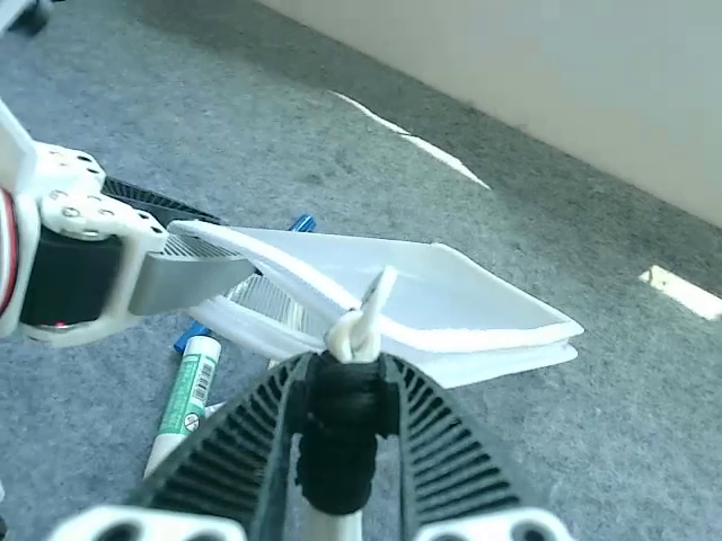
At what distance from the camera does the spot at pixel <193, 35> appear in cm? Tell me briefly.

The depth of the spot at pixel <193, 35> is 57.6 centimetres.

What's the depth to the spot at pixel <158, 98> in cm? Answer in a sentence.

The range from the camera to the spot at pixel <158, 98> is 48.5 centimetres.

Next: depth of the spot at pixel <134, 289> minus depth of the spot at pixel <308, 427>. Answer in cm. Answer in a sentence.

Seen from the camera, the spot at pixel <134, 289> lies further off than the spot at pixel <308, 427> by about 6.2 centimetres.

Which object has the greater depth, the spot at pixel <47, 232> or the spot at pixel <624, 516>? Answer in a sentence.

Looking at the spot at pixel <47, 232> and the spot at pixel <624, 516>, the one further back is the spot at pixel <624, 516>.

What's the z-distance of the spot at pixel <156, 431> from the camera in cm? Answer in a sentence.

The spot at pixel <156, 431> is at a depth of 26.9 centimetres.

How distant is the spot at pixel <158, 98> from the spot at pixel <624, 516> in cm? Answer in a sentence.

As the crow flies, the spot at pixel <624, 516> to the spot at pixel <158, 98> is 49.6 centimetres.

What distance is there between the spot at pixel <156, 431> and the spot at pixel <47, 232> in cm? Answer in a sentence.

The spot at pixel <47, 232> lies at a distance from the spot at pixel <156, 431> of about 14.6 centimetres.

